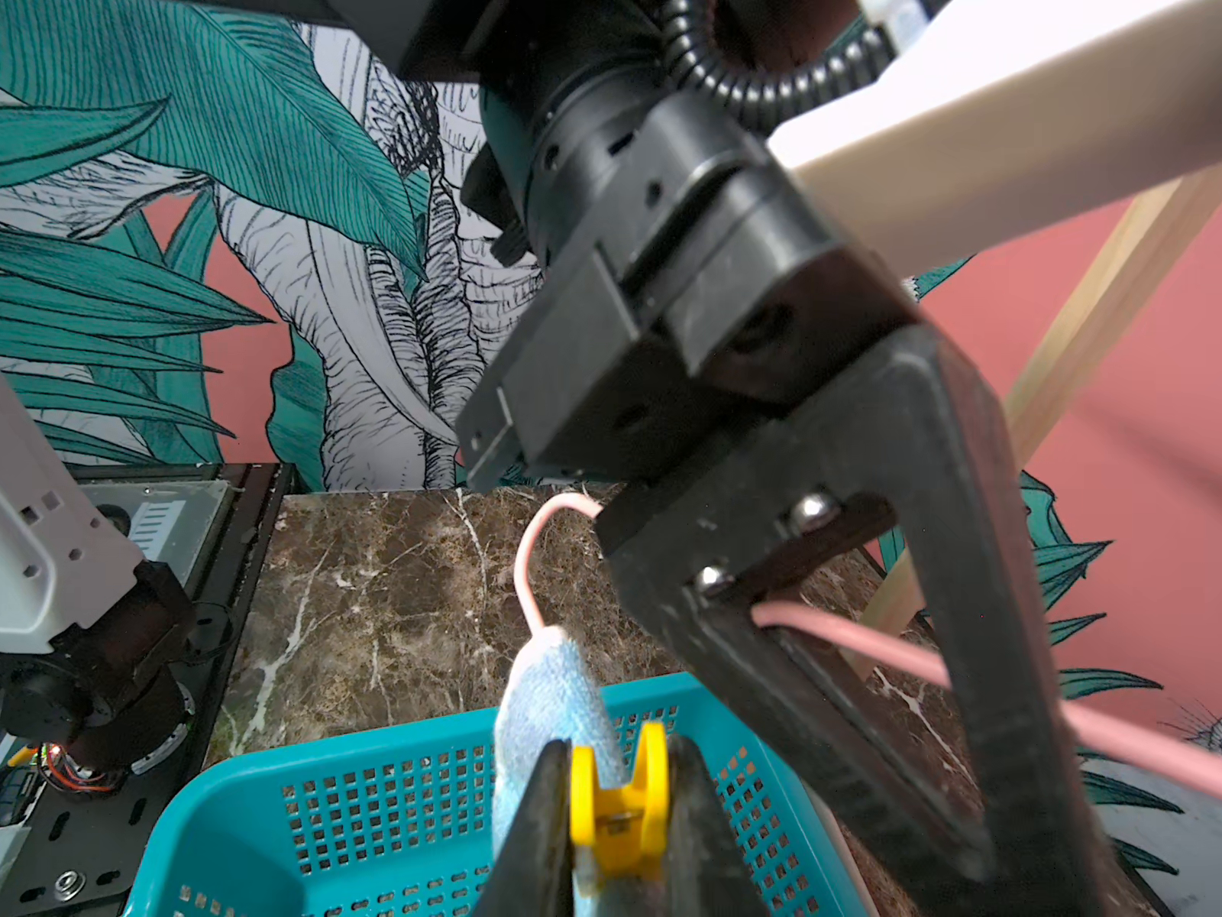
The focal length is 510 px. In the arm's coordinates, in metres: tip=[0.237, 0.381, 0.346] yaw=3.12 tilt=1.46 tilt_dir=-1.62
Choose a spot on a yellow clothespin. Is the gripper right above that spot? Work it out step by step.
Yellow clothespin: at (620, 817)
Where the gripper would land: (615, 764)
Error right in the picture ≈ 0.000 m
Error up in the picture ≈ -0.012 m
Picture right, in the arm's axes = (cos(yaw), sin(yaw)) = (cos(3.12), sin(3.12)) = (-1.000, 0.022)
Picture up, in the arm's axes = (-sin(yaw), cos(yaw)) = (-0.022, -1.000)
Move = error right × picture right + error up × picture up = 0.000 × (-1.000, 0.022) + (-0.012) × (-0.022, -1.000) = (0.000, 0.012) m
Goal = tip + move = (0.237, 0.381) + (0.000, 0.012) = (0.237, 0.393) m
Length of the move = √(0.000² + 0.012²) = 0.012 m
Lined up (within 0.02 m)? 0.012 < 0.02, so yes
